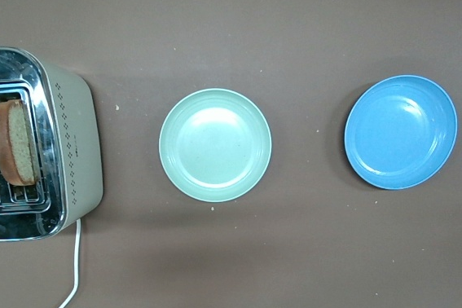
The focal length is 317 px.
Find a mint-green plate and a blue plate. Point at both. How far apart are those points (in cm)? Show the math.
Mint-green plate: pixel (215, 144), depth: about 57.4 cm
Blue plate: pixel (400, 131), depth: about 56.4 cm
Gap across the image: about 33.5 cm
Depth gap = 57.4 - 56.4 = 1.0 cm
Straight-line distance = sqrt(gap across the image^2 + depth gap^2) = sqrt(33.5^2 + 1.0^2) = 33.5 cm
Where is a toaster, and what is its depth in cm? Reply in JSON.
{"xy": [71, 137], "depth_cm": 44.8}
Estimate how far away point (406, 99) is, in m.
0.553
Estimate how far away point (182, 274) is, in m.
0.630
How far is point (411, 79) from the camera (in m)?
0.538
